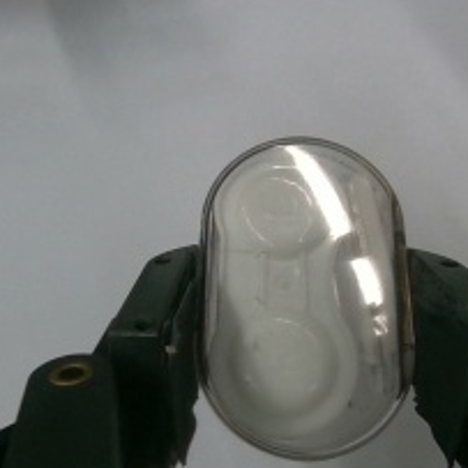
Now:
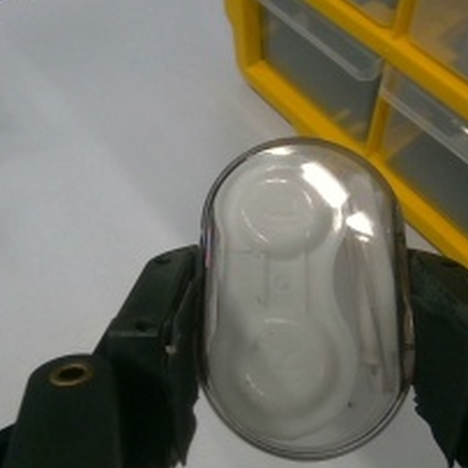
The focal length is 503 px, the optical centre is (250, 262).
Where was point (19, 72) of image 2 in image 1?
out of view
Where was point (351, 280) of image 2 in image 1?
moved
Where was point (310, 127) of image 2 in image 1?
out of view
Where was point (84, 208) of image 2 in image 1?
[329, 26]
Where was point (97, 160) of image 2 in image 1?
out of view
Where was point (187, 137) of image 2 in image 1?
out of view
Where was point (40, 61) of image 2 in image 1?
out of view
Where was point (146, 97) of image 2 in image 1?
out of view
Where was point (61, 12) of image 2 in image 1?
out of view
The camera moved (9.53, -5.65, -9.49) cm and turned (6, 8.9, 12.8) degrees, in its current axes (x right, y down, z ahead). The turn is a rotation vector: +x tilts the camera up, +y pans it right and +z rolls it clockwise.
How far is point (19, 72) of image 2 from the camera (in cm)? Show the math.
Match in image 1: out of view, so can't triangulate
Depth by eye: about 43.1 cm
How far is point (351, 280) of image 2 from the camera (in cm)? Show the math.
Match in image 1: it moved, so can't triangulate
Depth by eye: about 8.4 cm
